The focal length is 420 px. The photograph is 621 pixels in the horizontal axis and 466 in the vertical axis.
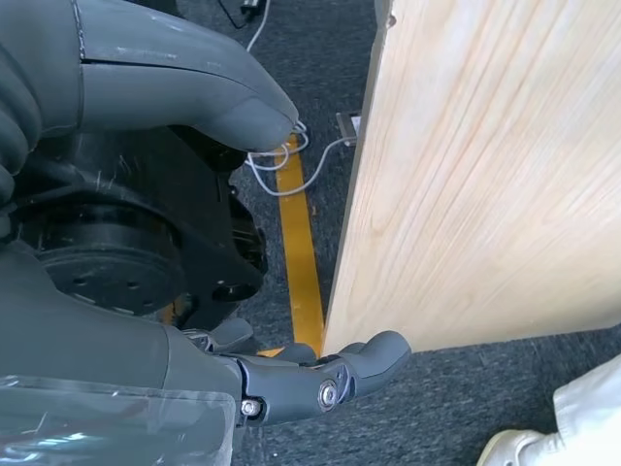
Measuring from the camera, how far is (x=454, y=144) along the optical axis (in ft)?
0.876

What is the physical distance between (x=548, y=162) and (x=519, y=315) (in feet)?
1.326

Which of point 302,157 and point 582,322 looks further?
point 302,157

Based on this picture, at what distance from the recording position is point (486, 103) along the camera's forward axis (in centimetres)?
23.9

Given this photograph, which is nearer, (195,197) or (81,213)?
(81,213)

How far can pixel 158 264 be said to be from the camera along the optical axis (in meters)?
0.269

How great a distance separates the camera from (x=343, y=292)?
1.518ft

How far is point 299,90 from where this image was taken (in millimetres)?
1044

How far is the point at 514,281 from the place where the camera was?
1.650 feet

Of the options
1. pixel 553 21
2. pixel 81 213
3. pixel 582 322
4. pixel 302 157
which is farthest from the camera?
pixel 302 157

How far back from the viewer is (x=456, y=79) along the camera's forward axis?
21.9 cm

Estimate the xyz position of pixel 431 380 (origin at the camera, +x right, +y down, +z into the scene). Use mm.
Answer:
(212, 259, 736)

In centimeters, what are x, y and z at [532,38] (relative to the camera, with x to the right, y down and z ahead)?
(10.7, -9.4, 20.5)

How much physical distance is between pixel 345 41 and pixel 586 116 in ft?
3.197

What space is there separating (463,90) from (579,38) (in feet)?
0.187

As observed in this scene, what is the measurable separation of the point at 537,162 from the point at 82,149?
30.2 centimetres

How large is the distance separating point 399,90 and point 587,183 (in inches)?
8.11

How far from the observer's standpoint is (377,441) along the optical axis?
2.267ft

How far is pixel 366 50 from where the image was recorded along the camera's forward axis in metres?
1.114

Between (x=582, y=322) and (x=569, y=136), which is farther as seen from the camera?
(x=582, y=322)

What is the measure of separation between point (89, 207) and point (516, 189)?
0.304m

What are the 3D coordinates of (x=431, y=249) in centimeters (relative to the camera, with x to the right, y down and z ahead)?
(11.2, 1.5, 39.5)

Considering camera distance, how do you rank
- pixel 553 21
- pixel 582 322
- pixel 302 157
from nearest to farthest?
pixel 553 21, pixel 582 322, pixel 302 157
